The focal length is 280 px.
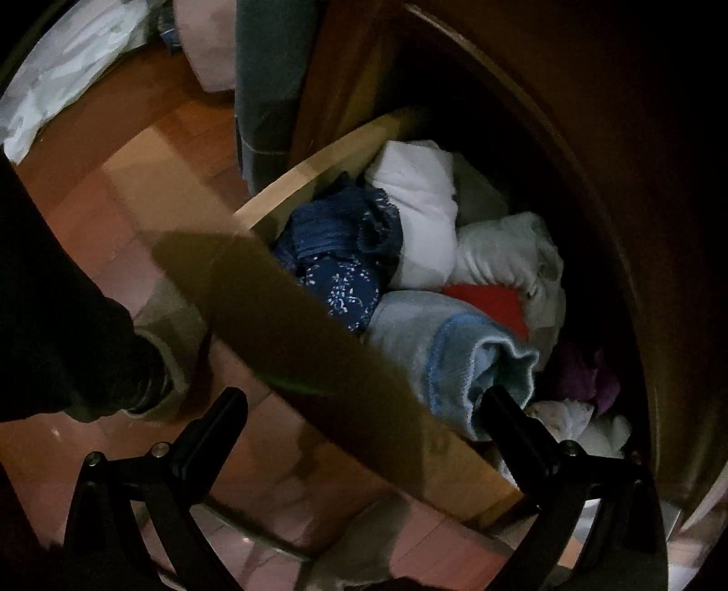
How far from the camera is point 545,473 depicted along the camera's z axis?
58mm
